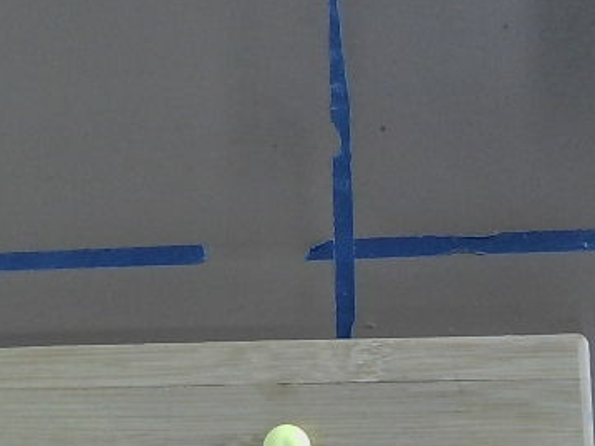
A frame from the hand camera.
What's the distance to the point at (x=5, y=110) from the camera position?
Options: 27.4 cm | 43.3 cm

43.3 cm

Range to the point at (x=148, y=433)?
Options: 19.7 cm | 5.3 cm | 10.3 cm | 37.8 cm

37.8 cm

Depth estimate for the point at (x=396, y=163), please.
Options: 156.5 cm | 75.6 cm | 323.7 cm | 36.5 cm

36.5 cm

